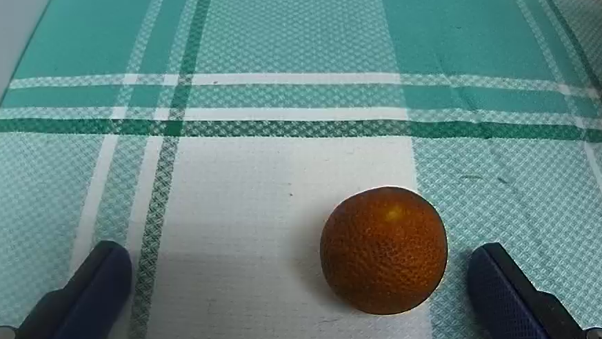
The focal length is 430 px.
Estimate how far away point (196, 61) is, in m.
0.16
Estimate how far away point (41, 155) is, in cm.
13.4
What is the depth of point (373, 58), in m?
0.16
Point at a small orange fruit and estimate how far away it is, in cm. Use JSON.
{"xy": [383, 241], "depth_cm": 9.0}
